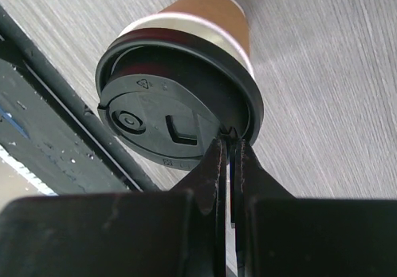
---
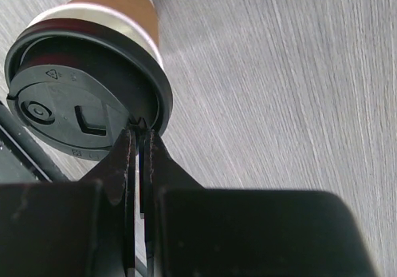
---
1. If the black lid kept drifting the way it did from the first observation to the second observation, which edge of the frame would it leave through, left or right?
left
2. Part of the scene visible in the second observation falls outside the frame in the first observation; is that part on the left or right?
right
